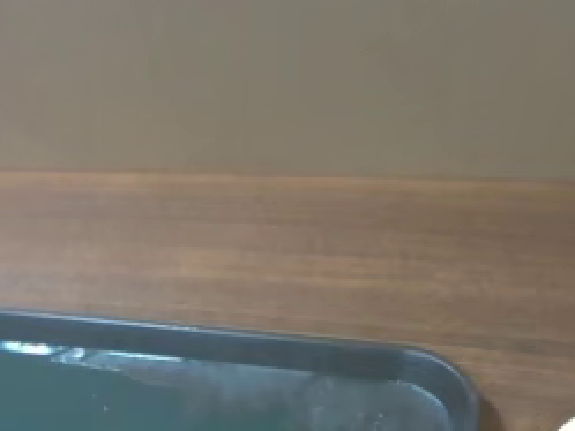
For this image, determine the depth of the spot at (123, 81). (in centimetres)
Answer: 67.9 cm
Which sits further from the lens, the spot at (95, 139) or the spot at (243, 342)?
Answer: the spot at (95, 139)
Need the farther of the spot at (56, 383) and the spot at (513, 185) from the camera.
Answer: the spot at (513, 185)
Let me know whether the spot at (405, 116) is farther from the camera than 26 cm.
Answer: yes
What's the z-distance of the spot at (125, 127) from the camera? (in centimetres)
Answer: 70.0 cm
